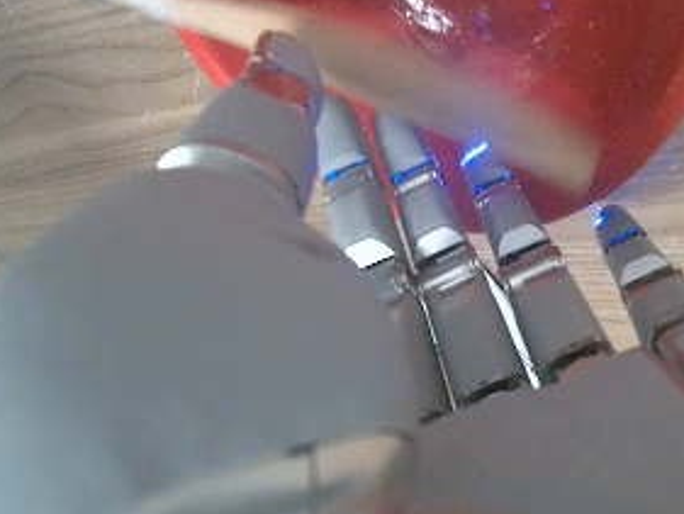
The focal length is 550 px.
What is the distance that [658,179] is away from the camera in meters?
0.190

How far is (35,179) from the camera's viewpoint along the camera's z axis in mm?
464

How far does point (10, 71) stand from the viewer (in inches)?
14.76

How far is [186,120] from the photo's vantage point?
32.3cm

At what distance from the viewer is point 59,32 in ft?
1.060

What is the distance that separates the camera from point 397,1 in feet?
0.565

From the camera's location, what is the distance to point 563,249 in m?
0.241

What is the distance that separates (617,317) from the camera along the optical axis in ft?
0.812

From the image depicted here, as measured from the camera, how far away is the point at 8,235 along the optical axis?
1.868 ft
